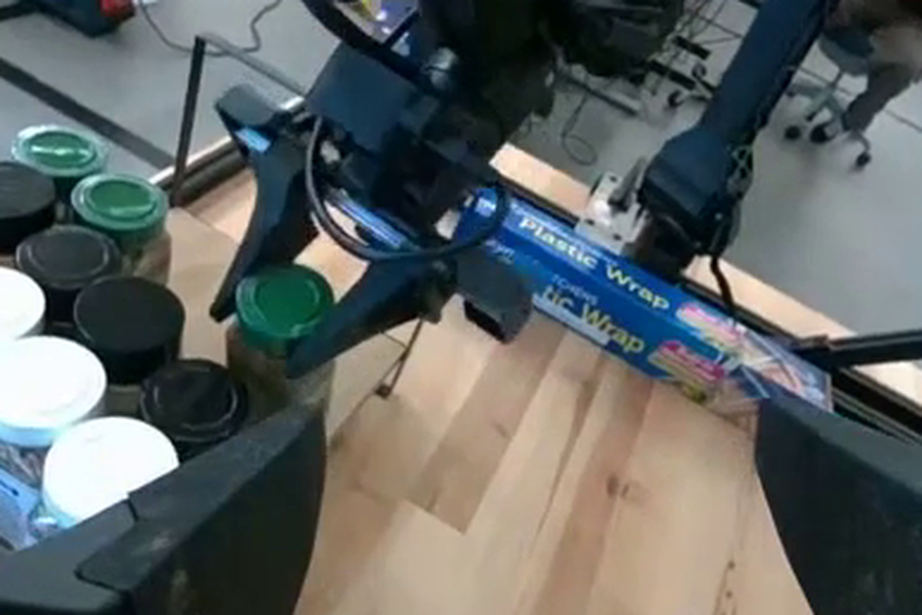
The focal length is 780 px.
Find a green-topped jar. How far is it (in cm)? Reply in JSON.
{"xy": [115, 199], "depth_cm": 38.0}
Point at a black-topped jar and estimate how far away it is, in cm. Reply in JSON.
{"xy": [67, 256], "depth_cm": 34.2}
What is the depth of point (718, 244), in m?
0.684
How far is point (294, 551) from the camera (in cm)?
9.3
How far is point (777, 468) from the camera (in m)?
0.100
